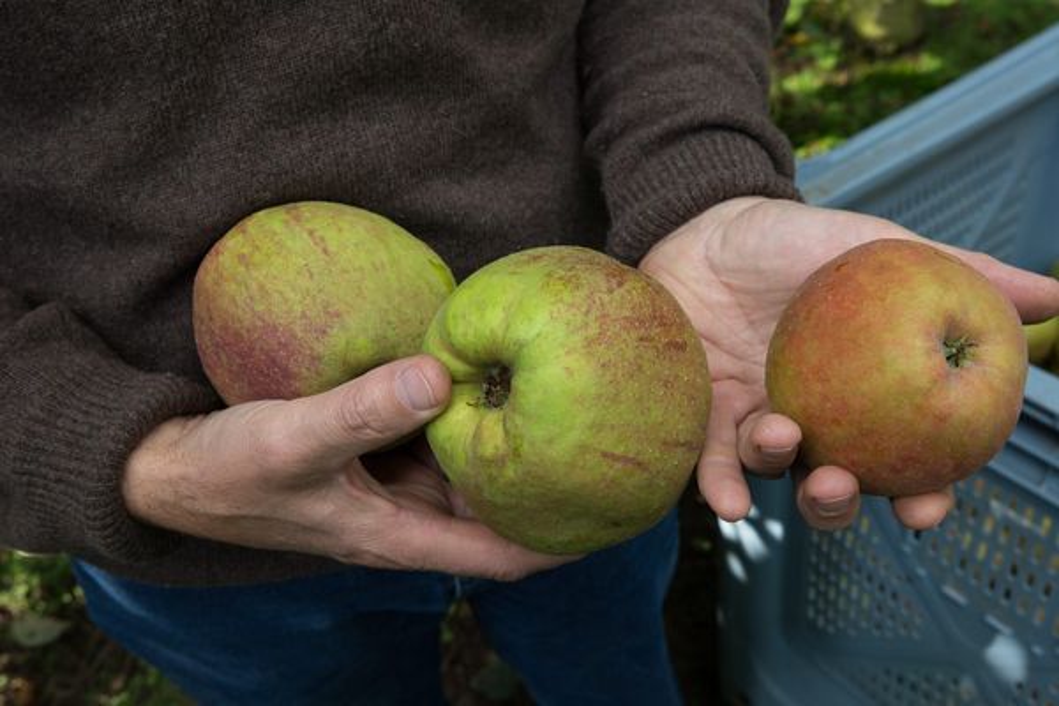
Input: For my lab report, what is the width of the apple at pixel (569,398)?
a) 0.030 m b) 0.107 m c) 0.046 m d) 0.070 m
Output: b
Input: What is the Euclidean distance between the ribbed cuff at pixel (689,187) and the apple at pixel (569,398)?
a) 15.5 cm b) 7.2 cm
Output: a
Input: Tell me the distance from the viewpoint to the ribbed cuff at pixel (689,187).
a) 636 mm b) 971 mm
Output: a
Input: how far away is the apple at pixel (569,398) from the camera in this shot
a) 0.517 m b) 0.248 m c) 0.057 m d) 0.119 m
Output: a
